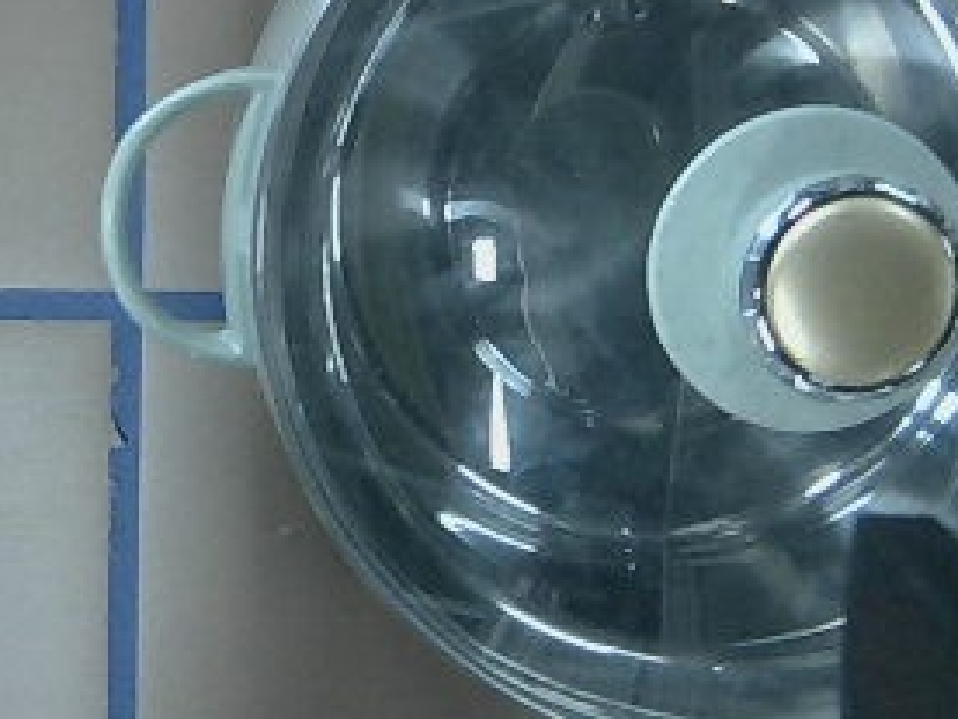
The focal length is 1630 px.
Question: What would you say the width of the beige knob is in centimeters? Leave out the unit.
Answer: 3.7

